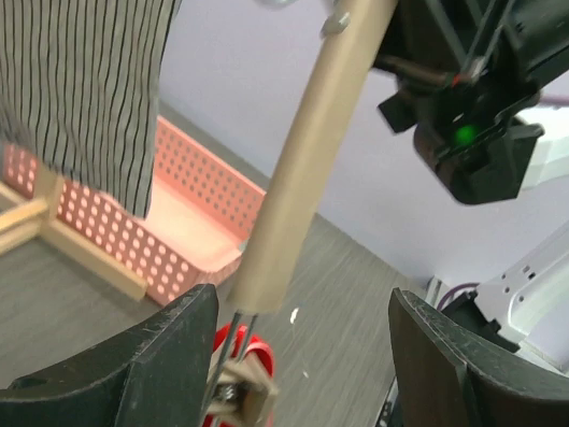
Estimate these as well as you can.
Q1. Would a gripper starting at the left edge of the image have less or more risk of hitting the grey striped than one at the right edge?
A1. more

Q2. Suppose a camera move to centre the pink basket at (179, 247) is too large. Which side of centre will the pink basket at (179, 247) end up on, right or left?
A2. right

